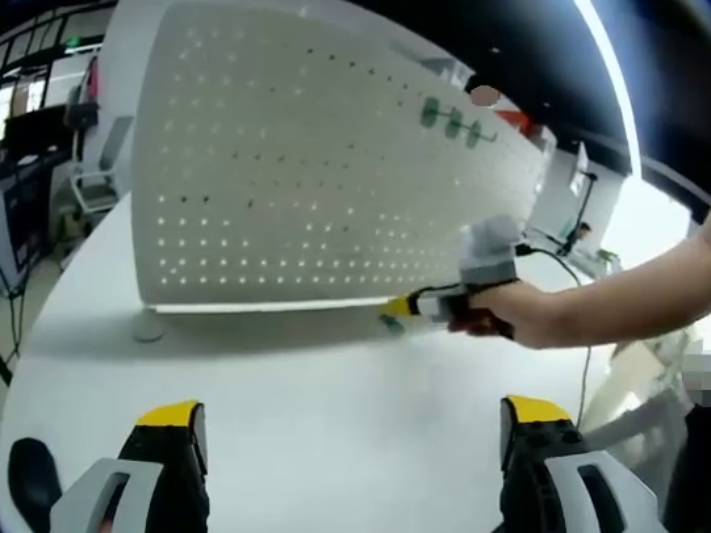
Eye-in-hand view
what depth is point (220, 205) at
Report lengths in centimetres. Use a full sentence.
Point (220, 205) sits 27.7 cm from the camera.
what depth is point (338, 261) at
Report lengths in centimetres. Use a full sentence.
Point (338, 261) sits 39.2 cm from the camera.
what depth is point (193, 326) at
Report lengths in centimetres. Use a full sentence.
Point (193, 326) sits 30.3 cm from the camera.
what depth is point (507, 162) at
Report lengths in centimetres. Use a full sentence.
Point (507, 162) sits 45.1 cm from the camera.
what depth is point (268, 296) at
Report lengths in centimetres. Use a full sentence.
Point (268, 296) sits 36.7 cm from the camera.
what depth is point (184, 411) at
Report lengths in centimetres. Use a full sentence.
Point (184, 411) sits 8.4 cm from the camera.
